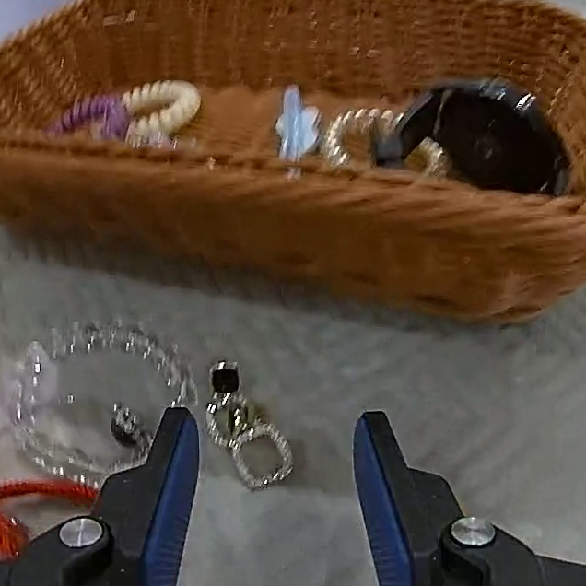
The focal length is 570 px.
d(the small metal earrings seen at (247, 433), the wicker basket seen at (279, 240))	0.05 m
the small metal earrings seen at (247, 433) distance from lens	0.15 m
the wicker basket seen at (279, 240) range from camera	0.16 m
